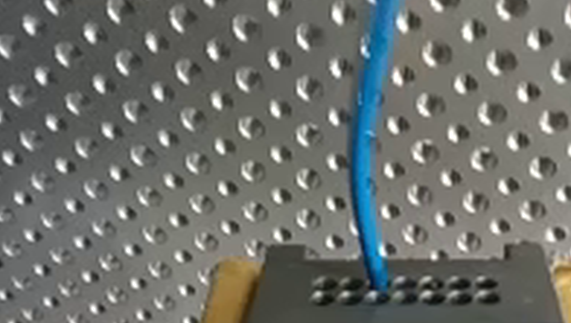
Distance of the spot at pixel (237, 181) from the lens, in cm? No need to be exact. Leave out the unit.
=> 32
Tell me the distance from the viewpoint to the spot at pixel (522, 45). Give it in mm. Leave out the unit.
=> 257
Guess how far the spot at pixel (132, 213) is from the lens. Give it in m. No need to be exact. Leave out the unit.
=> 0.34
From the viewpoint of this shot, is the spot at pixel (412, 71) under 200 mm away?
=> nope
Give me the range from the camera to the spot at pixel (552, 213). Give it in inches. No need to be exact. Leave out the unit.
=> 12
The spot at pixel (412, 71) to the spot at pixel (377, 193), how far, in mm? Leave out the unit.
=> 52
